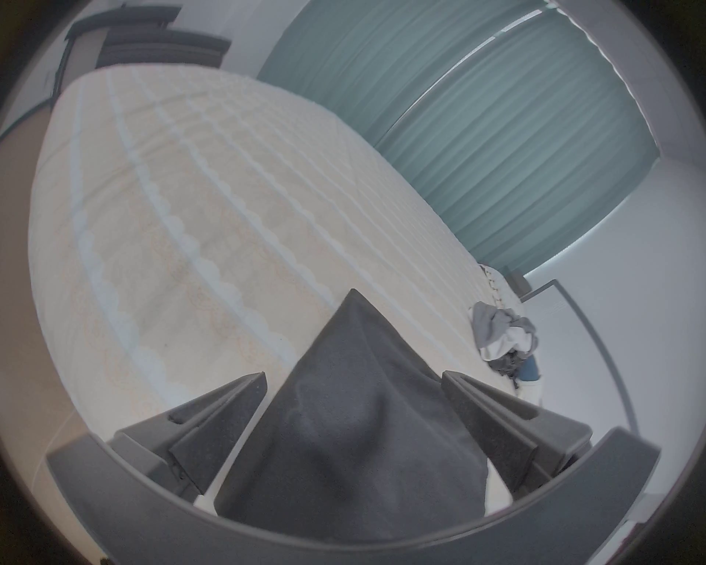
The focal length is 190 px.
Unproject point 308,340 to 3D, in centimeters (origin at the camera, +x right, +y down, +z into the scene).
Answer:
(-3.8, 5.0, 16.0)

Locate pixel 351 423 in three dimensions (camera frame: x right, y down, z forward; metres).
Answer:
(-0.001, 0.110, 0.129)

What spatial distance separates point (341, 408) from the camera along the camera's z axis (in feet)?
0.434

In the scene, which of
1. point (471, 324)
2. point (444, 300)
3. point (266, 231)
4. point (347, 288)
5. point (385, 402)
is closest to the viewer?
point (385, 402)

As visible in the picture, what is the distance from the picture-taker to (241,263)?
0.156 metres

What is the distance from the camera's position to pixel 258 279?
0.159 meters

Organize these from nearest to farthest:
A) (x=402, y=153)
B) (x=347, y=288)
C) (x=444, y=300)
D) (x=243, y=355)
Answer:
(x=243, y=355) < (x=347, y=288) < (x=444, y=300) < (x=402, y=153)

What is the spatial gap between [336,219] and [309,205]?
0.155ft

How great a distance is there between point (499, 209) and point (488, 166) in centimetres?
35.1

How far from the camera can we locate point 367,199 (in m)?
0.423

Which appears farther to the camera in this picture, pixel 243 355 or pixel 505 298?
pixel 505 298

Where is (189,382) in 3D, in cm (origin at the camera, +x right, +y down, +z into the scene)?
(-10.1, 6.2, 8.8)

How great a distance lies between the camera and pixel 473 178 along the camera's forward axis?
47.77 inches

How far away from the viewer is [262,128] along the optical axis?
0.304 meters

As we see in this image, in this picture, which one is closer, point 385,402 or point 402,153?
point 385,402

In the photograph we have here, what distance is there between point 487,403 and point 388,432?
0.391 feet

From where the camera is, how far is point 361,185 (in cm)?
45.1

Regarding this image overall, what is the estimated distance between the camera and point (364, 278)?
255 millimetres

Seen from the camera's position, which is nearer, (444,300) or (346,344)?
(346,344)

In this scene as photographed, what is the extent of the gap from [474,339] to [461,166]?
4.620 feet

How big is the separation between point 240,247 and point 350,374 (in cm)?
15.2

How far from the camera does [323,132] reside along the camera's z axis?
0.542 metres

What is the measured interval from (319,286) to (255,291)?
0.069m
